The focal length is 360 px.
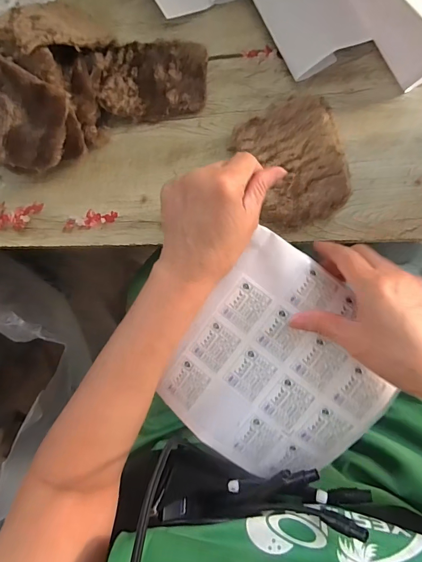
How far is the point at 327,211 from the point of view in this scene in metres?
0.37

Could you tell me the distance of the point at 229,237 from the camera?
27.9 cm

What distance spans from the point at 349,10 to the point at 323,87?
75 millimetres

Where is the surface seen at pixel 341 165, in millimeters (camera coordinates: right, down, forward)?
(133, -118, 371)

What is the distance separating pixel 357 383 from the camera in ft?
1.01

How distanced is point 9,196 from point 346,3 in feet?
1.44

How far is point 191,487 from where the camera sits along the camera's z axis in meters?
0.34

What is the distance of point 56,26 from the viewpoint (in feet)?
1.29

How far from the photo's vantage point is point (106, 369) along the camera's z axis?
299 millimetres

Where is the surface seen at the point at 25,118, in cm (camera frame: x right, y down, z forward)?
(-19.0, -16.7, 37.3)

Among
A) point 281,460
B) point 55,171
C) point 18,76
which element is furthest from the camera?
point 55,171

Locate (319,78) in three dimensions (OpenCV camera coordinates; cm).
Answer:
(12.0, -22.4, 40.1)

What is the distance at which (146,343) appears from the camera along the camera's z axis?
0.946 ft

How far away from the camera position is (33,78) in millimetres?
360

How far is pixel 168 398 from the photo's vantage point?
1.120 ft

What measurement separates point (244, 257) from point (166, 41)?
0.29 m

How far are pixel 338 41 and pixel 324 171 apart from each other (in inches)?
5.62

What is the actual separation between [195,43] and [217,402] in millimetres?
395

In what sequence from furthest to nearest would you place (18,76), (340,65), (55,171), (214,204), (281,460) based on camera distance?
(55,171) > (340,65) > (18,76) > (281,460) > (214,204)

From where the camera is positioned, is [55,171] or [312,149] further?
[55,171]

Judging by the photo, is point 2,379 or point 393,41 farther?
point 2,379

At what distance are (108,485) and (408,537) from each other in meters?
0.23

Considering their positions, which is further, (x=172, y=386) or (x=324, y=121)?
(x=324, y=121)
